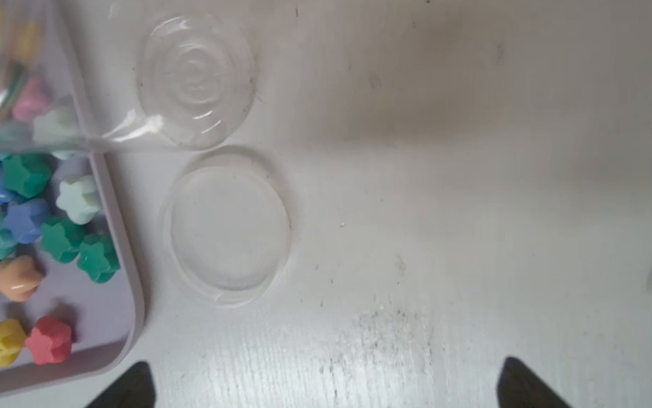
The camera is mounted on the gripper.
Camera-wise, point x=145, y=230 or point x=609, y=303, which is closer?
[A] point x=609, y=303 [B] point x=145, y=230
A

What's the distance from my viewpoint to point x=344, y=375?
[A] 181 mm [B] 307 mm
A

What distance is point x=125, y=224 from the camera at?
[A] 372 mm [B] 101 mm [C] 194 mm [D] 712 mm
C

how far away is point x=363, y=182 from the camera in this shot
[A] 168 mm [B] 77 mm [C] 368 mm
A

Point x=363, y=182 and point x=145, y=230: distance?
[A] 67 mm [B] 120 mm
B

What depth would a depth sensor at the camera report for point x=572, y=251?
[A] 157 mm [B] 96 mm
A

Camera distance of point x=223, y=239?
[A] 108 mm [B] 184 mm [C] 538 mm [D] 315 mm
B

